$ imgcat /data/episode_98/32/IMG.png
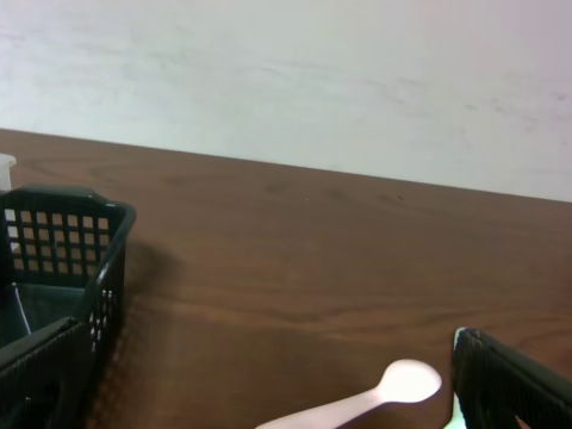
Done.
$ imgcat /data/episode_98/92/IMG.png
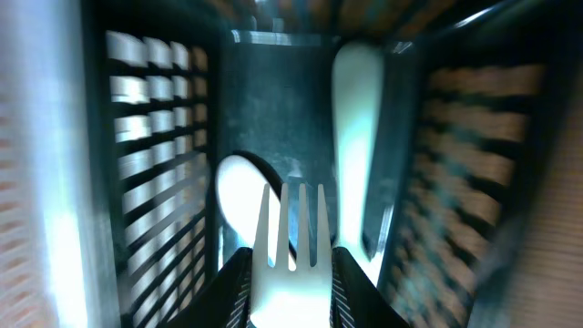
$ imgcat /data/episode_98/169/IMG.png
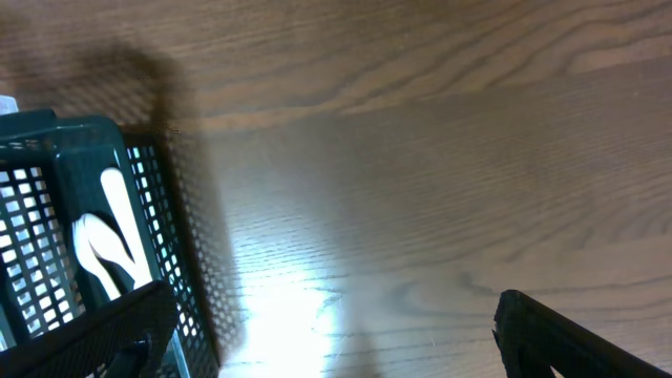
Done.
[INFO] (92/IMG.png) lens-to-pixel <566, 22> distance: 3 inches
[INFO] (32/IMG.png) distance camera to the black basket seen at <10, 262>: 12 inches
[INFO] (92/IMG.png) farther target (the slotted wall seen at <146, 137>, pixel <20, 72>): pixel <20, 72>
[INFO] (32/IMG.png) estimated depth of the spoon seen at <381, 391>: 11 inches
